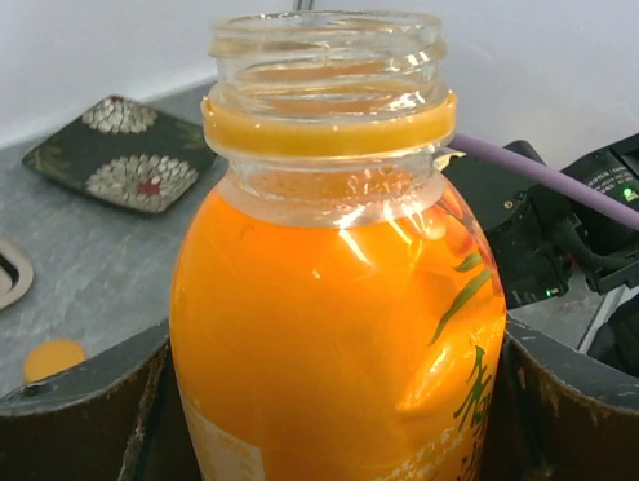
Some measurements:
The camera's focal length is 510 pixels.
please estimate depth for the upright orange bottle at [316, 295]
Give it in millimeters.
75
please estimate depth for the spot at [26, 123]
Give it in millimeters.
698
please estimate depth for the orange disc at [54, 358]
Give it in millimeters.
366
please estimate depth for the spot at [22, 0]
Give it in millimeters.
609
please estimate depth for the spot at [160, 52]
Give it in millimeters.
799
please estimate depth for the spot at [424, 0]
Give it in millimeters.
820
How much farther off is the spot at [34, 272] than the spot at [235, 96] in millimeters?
468
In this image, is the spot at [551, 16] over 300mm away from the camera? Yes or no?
yes
